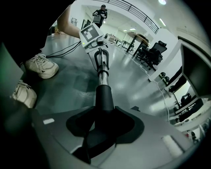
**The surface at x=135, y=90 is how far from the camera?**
322 millimeters

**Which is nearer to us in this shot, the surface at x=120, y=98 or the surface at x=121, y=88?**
the surface at x=120, y=98

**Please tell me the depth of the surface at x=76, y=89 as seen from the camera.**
197 millimeters

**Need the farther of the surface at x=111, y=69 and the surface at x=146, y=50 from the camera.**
the surface at x=146, y=50

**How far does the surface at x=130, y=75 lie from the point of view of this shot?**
453 millimeters

